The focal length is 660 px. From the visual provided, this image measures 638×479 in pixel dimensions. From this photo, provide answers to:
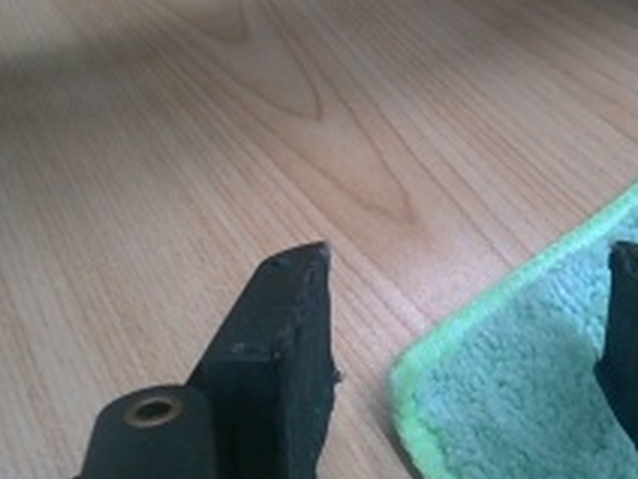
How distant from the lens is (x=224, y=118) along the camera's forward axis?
0.170m

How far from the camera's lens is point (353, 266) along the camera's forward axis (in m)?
0.136

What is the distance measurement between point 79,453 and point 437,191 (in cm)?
8.7

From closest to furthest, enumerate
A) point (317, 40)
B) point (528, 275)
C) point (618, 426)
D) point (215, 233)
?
point (618, 426) → point (528, 275) → point (215, 233) → point (317, 40)

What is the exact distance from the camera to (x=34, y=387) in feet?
0.438

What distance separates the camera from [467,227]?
137 millimetres

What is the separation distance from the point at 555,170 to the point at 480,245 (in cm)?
2.7

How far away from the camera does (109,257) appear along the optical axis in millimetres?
149

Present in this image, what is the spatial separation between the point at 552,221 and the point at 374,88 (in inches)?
2.34

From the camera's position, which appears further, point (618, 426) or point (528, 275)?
point (528, 275)

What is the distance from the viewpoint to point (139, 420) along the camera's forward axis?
6.9cm

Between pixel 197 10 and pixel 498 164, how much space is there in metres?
0.106

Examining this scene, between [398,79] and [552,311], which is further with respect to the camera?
[398,79]

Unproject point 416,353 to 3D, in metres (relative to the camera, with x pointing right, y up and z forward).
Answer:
(0.019, -0.022, 0.122)

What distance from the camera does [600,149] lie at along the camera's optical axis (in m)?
0.143

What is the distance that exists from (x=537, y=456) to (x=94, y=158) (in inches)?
4.88

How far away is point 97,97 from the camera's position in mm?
182

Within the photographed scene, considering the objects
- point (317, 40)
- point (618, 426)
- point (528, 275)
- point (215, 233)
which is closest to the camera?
point (618, 426)

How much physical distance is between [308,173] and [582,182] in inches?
2.45

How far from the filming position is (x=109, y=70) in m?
0.189

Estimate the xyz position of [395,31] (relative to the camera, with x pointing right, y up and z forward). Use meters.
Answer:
(0.021, 0.057, 0.180)

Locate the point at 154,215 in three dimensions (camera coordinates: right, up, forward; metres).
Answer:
(-0.036, 0.005, 0.154)

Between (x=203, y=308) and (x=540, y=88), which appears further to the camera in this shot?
(x=540, y=88)
